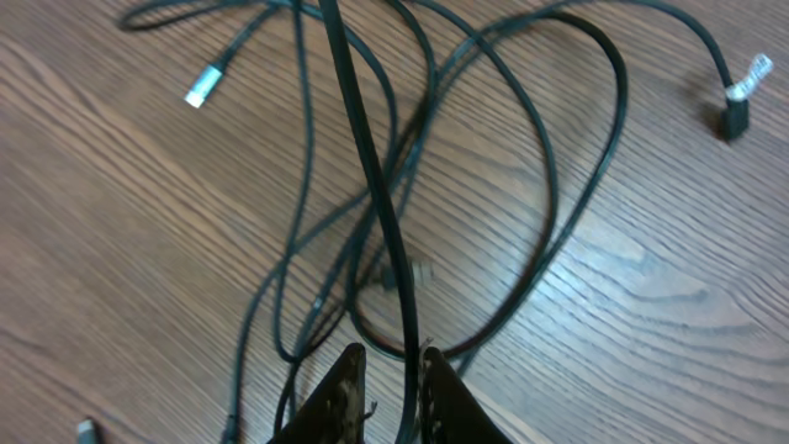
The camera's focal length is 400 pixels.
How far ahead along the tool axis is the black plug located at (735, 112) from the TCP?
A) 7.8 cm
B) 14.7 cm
B
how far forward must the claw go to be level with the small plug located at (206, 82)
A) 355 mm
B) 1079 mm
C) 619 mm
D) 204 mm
D
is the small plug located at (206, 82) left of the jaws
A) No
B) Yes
B
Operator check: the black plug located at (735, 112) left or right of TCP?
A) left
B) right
B
